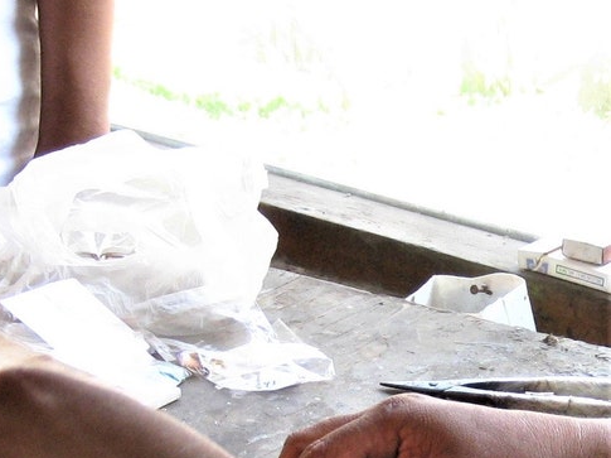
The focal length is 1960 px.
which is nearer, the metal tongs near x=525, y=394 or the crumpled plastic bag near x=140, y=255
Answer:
metal tongs
